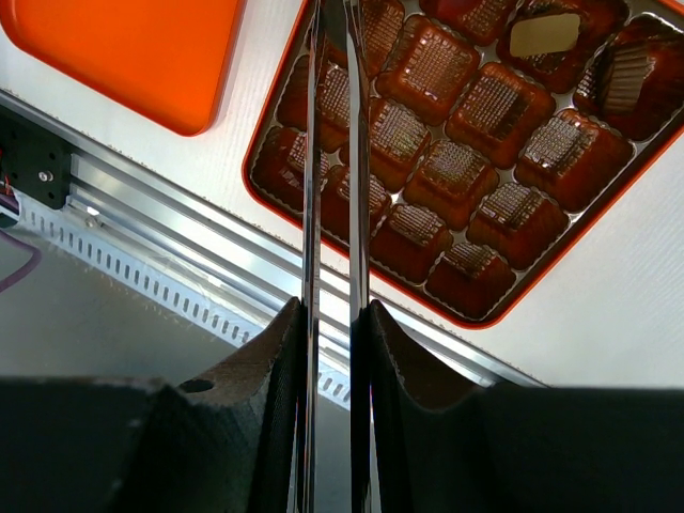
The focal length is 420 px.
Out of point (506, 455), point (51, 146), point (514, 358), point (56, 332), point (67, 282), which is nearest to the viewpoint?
point (506, 455)

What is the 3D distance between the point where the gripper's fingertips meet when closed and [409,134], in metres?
0.14

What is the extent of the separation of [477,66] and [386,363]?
7.13 inches

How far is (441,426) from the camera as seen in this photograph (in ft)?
0.15

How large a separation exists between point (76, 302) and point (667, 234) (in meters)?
0.53

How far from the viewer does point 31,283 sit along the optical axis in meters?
0.46

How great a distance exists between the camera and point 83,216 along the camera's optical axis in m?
0.39

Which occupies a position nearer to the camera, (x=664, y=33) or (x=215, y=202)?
(x=664, y=33)

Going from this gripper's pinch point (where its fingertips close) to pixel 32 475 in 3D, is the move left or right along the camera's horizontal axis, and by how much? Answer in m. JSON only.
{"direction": "left", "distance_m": 0.020}

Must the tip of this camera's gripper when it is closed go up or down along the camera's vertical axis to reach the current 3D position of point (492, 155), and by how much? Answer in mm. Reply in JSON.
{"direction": "up", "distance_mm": 71}

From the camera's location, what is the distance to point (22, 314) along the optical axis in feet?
1.57

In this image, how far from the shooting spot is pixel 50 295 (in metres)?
0.45

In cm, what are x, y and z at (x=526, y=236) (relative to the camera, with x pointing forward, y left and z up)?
(23.7, -10.4, 1.1)

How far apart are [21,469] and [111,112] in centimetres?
36.6

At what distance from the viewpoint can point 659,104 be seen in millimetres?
187

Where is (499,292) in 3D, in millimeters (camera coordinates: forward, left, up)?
(251, -94, -22)

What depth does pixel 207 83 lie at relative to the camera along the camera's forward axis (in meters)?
0.29

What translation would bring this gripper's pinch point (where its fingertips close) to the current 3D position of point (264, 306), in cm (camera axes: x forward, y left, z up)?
(22.4, 6.8, -2.7)

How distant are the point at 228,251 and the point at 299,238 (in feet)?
0.23

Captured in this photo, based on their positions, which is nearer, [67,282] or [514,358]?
[514,358]

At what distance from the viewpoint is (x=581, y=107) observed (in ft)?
0.66

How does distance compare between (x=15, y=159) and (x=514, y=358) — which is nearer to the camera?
(x=514, y=358)

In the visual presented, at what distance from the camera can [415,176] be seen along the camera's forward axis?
9.78 inches

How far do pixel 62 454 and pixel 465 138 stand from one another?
0.744 ft

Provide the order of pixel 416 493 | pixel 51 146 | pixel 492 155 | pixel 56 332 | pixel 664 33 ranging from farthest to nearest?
pixel 56 332, pixel 51 146, pixel 492 155, pixel 664 33, pixel 416 493

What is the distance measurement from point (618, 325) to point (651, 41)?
0.18 m

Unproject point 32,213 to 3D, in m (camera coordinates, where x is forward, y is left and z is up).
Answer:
(0.407, 0.306, 0.042)
